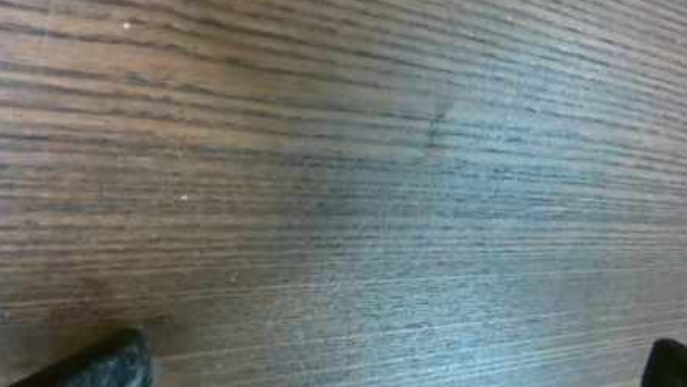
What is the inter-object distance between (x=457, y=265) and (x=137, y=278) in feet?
0.250

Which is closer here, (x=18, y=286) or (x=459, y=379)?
(x=18, y=286)

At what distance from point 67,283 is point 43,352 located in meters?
0.014

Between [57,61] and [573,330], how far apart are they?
0.522 ft

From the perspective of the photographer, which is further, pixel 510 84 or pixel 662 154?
pixel 662 154

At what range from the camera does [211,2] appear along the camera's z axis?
0.093m

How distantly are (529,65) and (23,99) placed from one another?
10.5cm

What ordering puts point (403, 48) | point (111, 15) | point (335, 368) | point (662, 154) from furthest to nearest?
point (662, 154) > point (335, 368) > point (403, 48) > point (111, 15)

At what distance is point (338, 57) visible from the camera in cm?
10.5

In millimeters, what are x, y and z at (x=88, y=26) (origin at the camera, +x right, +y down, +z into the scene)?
(-41, -27, 87)

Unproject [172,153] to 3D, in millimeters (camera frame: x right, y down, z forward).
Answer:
(-31, -8, 99)

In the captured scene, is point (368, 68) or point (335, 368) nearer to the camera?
point (368, 68)

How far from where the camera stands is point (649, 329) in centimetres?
18.4

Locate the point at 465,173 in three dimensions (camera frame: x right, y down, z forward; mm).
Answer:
(31, -5, 126)

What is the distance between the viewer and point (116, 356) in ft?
0.294

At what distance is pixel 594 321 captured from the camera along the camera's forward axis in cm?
16.7

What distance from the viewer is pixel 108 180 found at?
0.096 meters

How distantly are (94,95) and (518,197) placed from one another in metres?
0.101

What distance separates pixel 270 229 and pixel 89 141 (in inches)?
1.46

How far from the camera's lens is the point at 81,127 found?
0.092 metres

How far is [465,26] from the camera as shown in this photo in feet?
0.371

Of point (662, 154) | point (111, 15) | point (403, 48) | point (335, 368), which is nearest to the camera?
point (111, 15)

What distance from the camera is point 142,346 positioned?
10.0 centimetres
